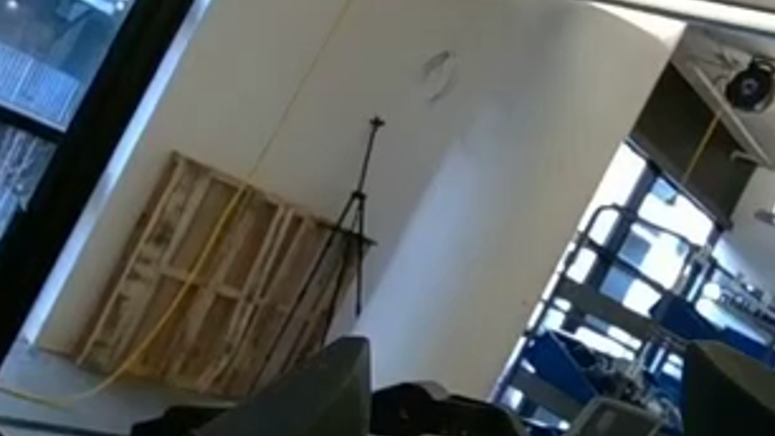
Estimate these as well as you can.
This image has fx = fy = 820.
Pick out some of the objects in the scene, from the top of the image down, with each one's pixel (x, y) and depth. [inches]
1. black tripod: [348, 234], 147.6 in
2. wooden pallet: [219, 287], 141.3 in

